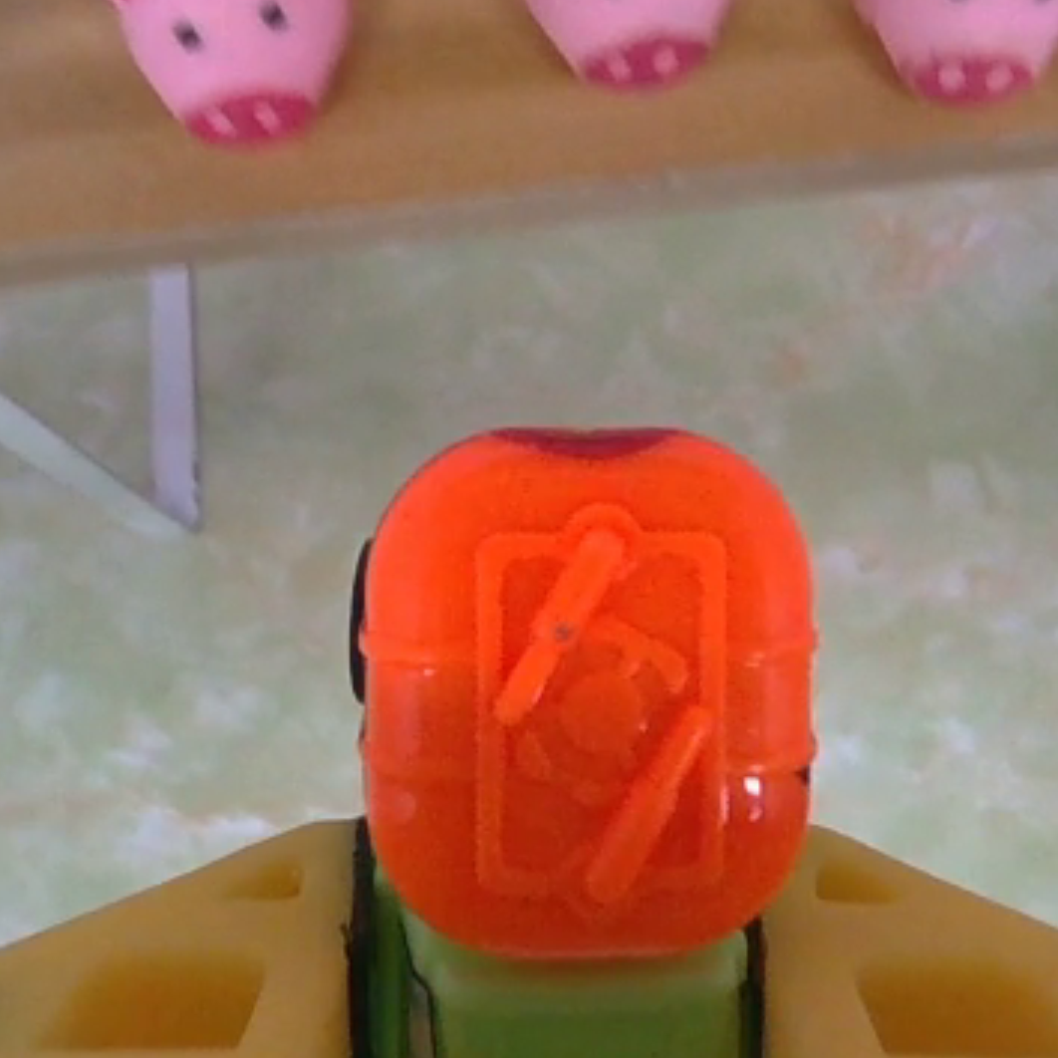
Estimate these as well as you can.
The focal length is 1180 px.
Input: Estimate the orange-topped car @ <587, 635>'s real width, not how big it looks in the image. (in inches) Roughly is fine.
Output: I'd say 1 inch.
